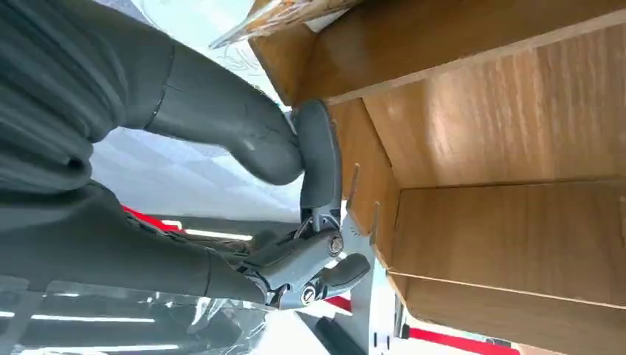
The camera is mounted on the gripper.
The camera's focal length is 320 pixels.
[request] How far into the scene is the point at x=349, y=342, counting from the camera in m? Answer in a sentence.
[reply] Its depth is about 1.15 m.
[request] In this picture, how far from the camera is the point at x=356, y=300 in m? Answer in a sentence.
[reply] It's about 1.24 m away.
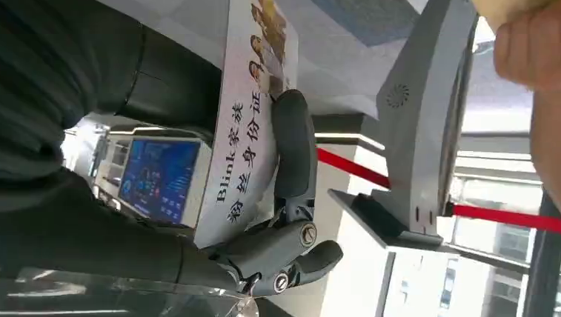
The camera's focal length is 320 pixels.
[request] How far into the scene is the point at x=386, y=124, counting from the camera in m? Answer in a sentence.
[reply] Its depth is about 1.25 m.
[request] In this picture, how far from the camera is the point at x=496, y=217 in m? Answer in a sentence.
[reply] It's about 1.27 m away.
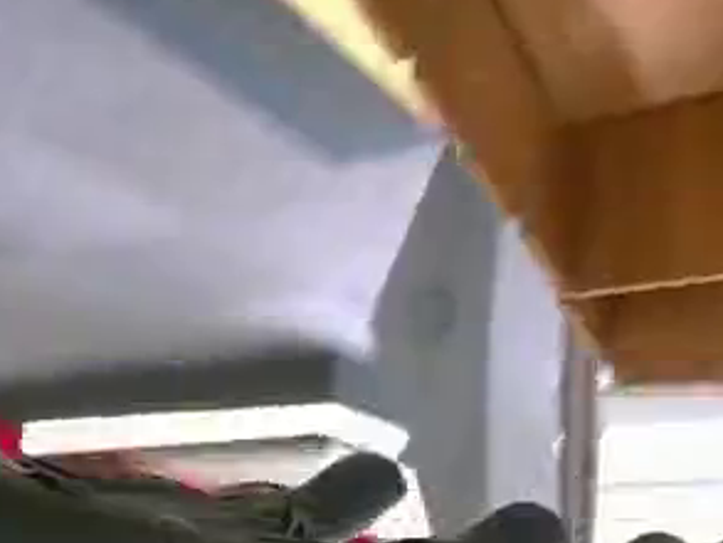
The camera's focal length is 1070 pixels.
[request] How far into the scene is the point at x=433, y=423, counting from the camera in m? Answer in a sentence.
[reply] Its depth is about 1.44 m.
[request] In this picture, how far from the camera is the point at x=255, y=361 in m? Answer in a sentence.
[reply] It's about 3.92 m away.
